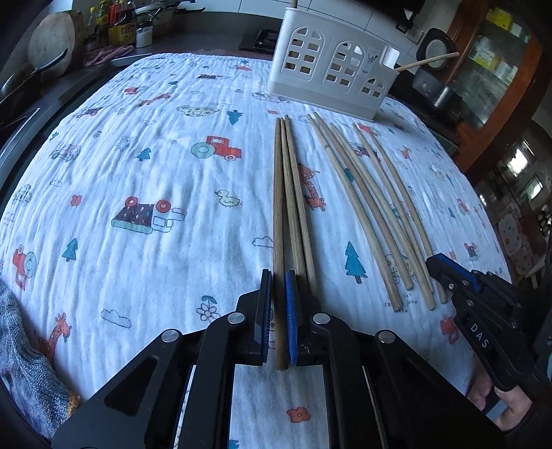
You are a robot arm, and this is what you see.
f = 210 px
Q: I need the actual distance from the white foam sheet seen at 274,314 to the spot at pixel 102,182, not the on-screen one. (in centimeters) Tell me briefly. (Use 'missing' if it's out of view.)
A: missing
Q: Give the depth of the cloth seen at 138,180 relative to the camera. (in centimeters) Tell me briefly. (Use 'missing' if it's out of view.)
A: In this image, the depth of the cloth seen at 138,180 is roughly 14.3 cm.
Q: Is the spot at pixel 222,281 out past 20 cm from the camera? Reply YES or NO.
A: NO
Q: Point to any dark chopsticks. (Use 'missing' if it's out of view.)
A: 288,204
